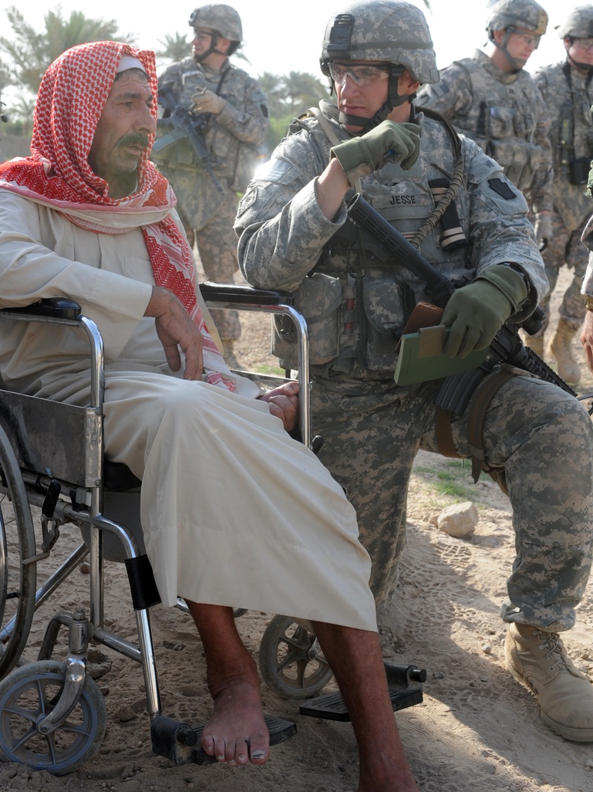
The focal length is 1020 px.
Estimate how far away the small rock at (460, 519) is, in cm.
421.1
